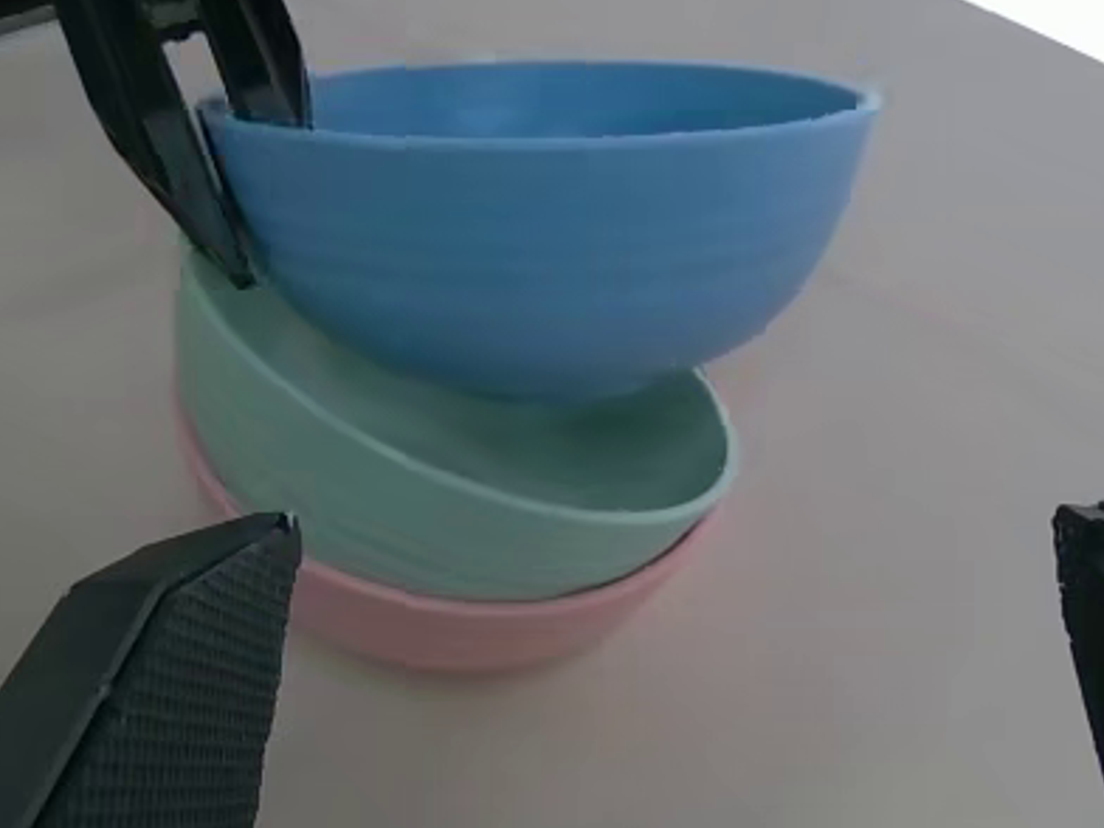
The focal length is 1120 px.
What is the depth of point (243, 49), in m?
0.230
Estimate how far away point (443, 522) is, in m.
0.209
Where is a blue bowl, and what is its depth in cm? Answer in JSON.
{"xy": [530, 229], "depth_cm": 19.1}
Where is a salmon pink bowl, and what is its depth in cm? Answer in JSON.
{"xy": [421, 626], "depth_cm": 22.6}
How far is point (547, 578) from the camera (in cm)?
22.3
